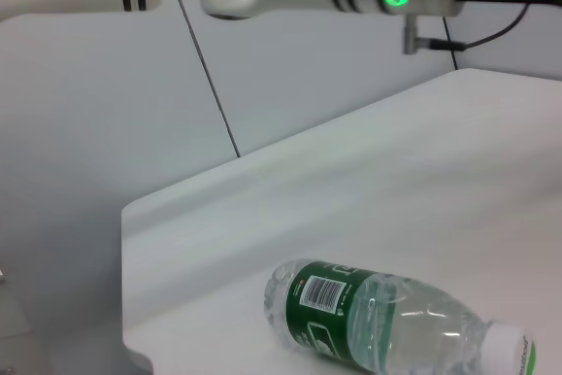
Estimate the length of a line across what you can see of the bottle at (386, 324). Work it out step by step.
Physical size ≈ 17.9 cm
Opposite edges: (264, 301), (535, 354)
Size in pixels = sqrt((535 - 264)^2 + (354 - 301)^2) = 276 px
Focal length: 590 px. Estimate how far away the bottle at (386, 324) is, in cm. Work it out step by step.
Distance = focal length * physical size / size in pixels = 590 * 17.9 / 276 = 38.3 cm
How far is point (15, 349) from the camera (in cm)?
143.7
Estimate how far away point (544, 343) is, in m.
0.36
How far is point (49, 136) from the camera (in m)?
0.85
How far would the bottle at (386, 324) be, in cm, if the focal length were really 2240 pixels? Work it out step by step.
Distance = focal length * physical size / size in pixels = 2240 * 17.9 / 276 = 145.3 cm
